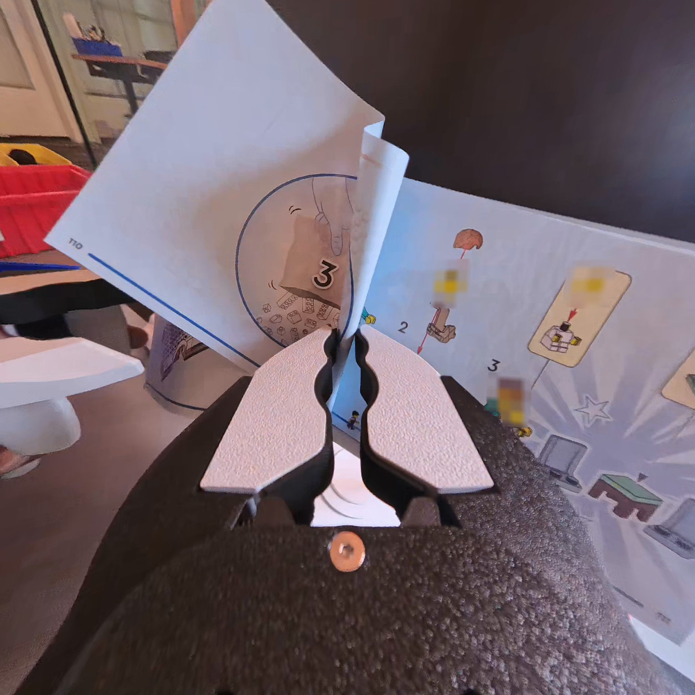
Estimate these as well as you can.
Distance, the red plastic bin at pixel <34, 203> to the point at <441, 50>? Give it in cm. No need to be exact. 74
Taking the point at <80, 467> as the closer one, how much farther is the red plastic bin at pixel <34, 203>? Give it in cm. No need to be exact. 24
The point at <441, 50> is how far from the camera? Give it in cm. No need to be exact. 12
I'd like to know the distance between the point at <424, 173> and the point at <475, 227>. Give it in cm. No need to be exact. 3
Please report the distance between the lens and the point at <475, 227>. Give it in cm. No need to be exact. 12
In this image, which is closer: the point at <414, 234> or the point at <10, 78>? point at <414, 234>
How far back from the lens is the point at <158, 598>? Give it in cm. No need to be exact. 4
